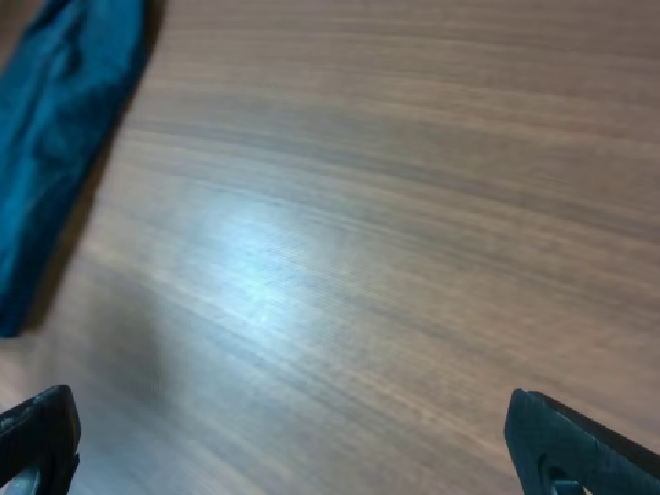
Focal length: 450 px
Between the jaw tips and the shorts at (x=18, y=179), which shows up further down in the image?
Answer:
The jaw tips are further down in the image.
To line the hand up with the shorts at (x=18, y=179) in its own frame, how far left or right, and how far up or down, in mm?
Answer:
The gripper should go 272 mm to the left and 46 mm down.
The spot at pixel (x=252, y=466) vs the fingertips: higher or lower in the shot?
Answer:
In the shot, the spot at pixel (x=252, y=466) appears lower than the fingertips.
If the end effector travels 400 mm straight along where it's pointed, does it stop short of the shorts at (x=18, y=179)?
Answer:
no
